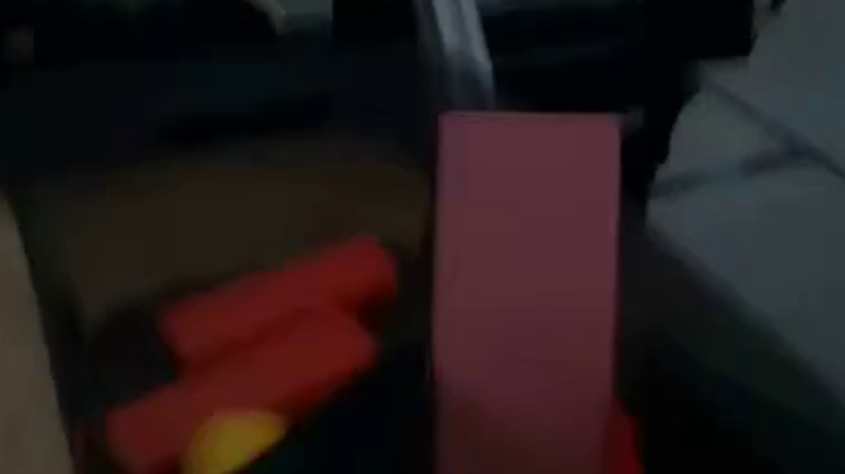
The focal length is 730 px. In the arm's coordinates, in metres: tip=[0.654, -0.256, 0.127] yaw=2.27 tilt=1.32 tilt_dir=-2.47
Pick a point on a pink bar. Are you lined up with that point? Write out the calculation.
Pink bar: at (529, 358)
Where the gripper would land, going straight down: (537, 378)
Error right in the image ≈ -0.005 m
Error up in the image ≈ -0.013 m (measured parallel to the ground, though from here the point appears above the landing spot)
Image right, in the arm's axes = (cos(yaw), sin(yaw)) = (cos(2.27), sin(2.27)) = (-0.644, 0.765)
Image up, in the arm's axes = (-sin(yaw), cos(yaw)) = (-0.765, -0.644)
Move = error right × image right + error up × image up = -0.005 × (-0.644, 0.765) + (-0.013) × (-0.765, -0.644) = (0.013, 0.005) m
Target = tip + move = (0.654, -0.256) + (0.013, 0.005) = (0.667, -0.251) m
Length of the move = √(0.013² + 0.005²) = 0.014 m
Lined up (within 0.02 m)? 0.014 < 0.02, so yes
